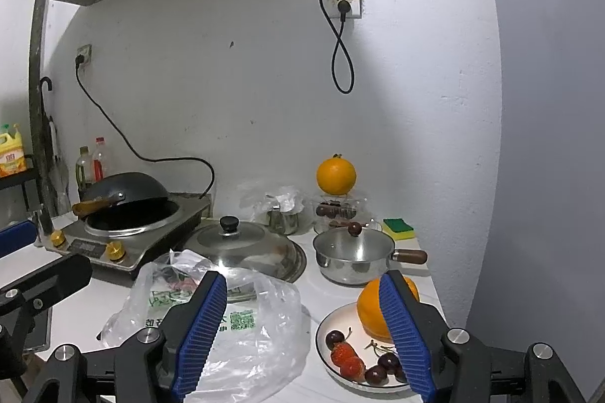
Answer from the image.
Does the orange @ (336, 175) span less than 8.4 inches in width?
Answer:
yes
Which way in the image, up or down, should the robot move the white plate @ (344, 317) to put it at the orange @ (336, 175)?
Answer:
up
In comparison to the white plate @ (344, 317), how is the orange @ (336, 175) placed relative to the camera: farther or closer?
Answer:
farther
